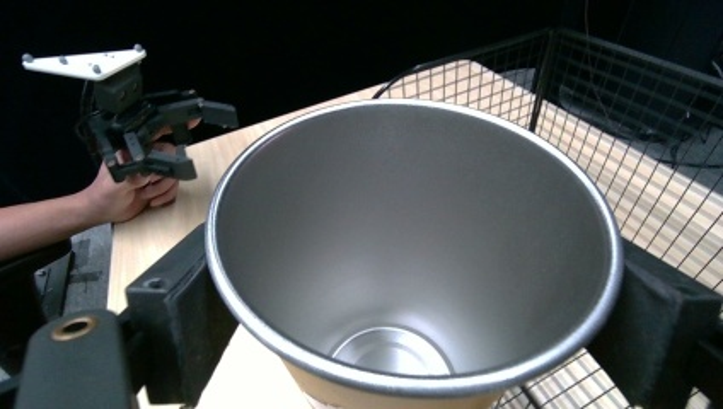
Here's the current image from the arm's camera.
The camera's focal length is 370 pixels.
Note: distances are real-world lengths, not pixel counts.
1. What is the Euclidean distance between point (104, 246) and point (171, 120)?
Around 51.0 inches, point to point.
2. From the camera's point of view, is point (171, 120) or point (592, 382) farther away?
Point (171, 120) is further away.
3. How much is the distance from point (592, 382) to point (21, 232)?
It comes to 22.2 inches.
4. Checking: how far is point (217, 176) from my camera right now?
Roughly 19.4 inches from the viewpoint.
